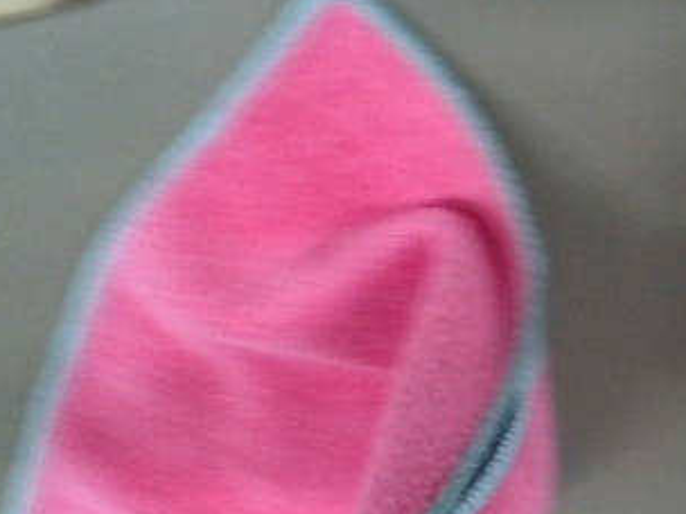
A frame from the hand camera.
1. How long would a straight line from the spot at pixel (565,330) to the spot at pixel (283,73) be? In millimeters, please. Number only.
115
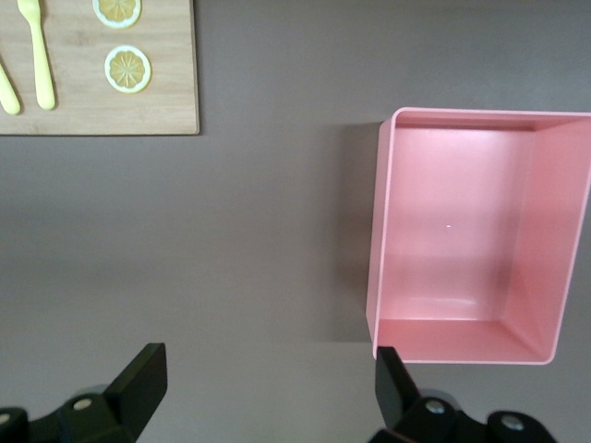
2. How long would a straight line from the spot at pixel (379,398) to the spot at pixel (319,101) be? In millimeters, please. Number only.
421
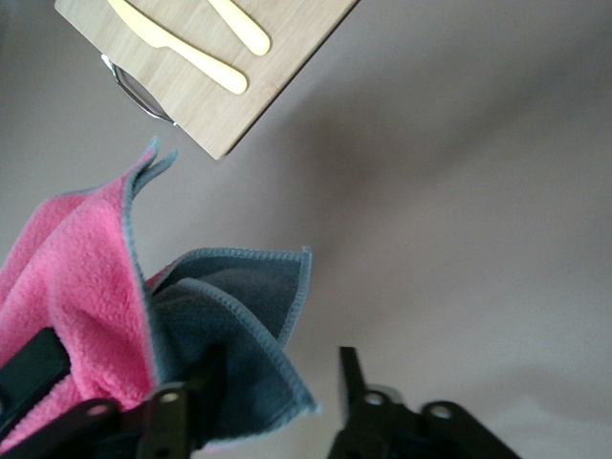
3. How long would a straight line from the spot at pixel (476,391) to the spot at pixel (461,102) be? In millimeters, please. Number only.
412
